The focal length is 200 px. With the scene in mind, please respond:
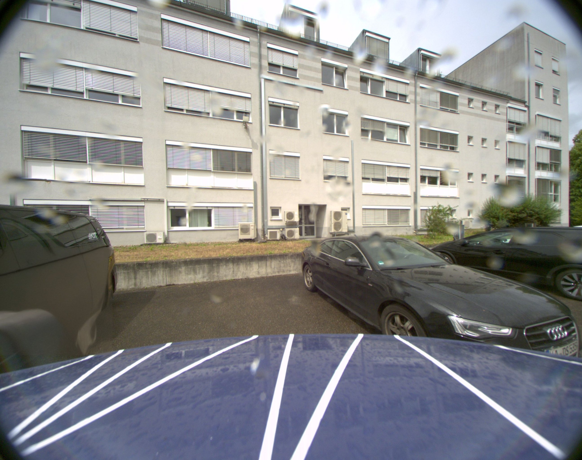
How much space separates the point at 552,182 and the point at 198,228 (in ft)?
110

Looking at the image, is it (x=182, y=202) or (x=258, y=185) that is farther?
(x=258, y=185)

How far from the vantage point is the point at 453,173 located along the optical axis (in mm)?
16548

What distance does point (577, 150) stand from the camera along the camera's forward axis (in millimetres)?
26356

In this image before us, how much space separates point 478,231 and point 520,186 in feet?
29.2

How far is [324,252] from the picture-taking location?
4.64 metres

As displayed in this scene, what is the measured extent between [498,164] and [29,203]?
31.0 m

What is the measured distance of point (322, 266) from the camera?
3943mm

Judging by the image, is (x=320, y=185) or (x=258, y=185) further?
(x=320, y=185)

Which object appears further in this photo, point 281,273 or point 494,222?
point 494,222

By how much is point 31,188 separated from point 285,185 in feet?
36.5

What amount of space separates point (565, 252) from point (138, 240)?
46.3 ft

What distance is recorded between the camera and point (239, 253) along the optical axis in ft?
25.1

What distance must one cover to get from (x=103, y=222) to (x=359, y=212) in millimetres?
13845

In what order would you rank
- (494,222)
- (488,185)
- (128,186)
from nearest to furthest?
(128,186) < (494,222) < (488,185)

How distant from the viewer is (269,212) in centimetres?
1173

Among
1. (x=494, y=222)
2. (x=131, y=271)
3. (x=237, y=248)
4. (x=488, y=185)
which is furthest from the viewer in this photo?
(x=488, y=185)

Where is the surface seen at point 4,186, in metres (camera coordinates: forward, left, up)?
(8.33, 11.72, 1.88)

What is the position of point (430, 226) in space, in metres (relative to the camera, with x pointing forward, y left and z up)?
(10.61, -7.16, 0.28)

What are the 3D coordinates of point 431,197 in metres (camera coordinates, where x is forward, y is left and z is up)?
(15.80, -10.76, 2.70)

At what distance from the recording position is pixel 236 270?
589cm

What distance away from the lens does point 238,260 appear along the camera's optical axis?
633cm

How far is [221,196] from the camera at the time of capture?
1093 centimetres
